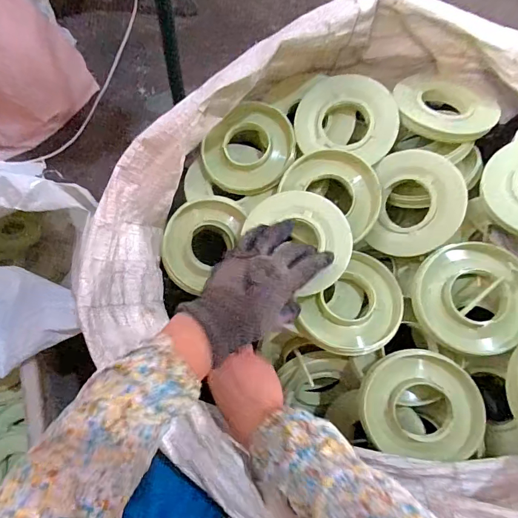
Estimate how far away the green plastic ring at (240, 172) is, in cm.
56.0
